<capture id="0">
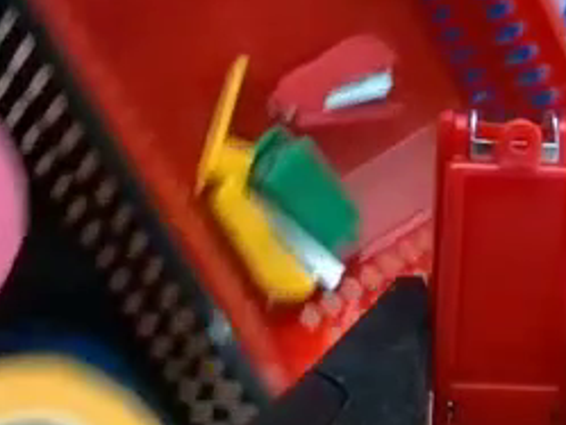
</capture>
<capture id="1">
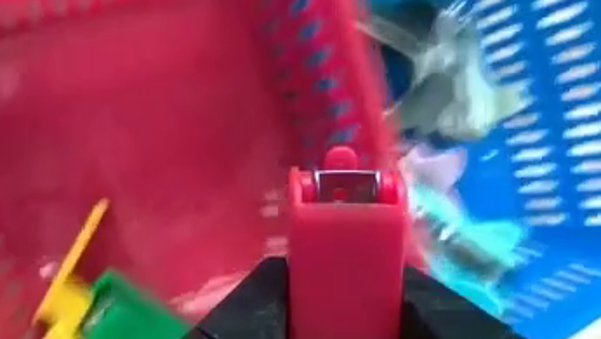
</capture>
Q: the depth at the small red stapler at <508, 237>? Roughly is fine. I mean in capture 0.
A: 82 mm
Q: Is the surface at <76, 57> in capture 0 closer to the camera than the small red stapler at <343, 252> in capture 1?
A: No
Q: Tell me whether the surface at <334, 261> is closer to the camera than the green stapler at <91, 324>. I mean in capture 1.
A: Yes
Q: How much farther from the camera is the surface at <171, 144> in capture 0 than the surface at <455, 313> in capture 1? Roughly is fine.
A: 139 mm
